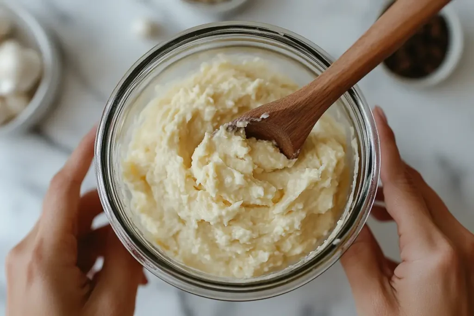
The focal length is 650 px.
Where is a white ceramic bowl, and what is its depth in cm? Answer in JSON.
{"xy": [449, 58], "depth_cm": 45.8}
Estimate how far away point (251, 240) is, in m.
0.356
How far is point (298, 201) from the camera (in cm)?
35.2
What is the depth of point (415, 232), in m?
0.379
